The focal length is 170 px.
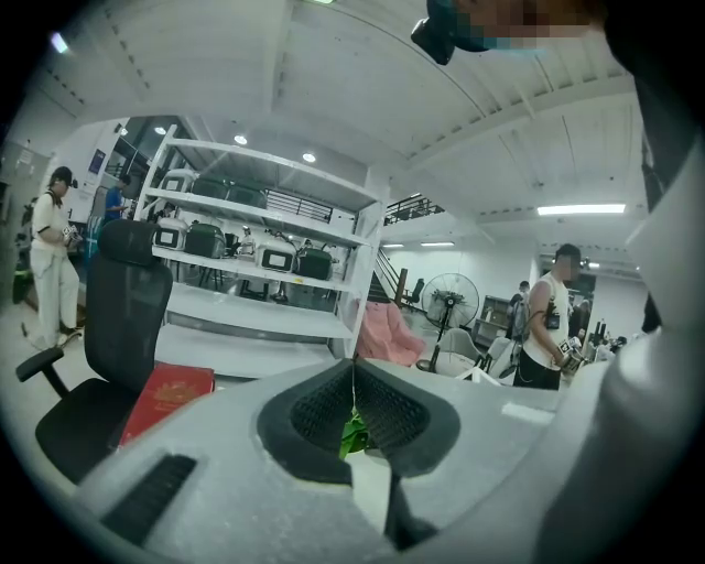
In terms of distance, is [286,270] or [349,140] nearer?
[286,270]

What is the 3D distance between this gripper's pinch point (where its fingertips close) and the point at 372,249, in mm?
1429

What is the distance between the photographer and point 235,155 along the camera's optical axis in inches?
37.31

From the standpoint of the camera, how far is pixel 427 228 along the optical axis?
4523 millimetres

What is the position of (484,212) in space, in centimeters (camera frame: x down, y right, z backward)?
(-134.3, 270.0, -276.7)

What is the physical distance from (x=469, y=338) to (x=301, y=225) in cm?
201.2

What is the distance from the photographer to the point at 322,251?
54.66 inches

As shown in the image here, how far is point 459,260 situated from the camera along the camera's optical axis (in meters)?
4.400

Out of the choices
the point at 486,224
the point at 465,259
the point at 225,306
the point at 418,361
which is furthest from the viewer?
the point at 465,259

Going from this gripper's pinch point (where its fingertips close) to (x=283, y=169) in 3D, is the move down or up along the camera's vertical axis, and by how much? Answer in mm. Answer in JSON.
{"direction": "up", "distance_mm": 924}

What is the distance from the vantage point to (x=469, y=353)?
1.482m

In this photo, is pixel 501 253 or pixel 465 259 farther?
pixel 465 259

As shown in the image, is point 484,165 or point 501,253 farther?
point 501,253

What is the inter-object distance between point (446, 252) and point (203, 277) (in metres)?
6.401

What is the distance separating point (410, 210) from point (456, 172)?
3746mm

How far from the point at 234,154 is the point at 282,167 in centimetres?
39.6

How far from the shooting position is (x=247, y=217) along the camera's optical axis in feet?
4.333

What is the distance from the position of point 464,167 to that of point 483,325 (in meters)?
3.533

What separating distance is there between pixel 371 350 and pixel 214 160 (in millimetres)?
2259

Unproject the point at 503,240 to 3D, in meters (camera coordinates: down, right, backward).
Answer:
(-0.942, 3.882, -3.352)

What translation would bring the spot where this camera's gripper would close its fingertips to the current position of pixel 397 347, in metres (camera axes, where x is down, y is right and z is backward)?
(0.737, 0.492, -1.643)

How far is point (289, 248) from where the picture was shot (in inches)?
50.92

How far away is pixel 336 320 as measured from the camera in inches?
69.44

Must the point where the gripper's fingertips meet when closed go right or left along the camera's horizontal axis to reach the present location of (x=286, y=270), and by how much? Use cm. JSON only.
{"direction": "left", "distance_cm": 53.8}

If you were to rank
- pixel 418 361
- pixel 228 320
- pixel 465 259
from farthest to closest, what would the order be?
pixel 465 259 > pixel 418 361 > pixel 228 320

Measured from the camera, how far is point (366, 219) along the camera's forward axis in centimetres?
181.6

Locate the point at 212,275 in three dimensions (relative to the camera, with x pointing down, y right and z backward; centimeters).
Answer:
(-2.8, -286.4, -280.5)
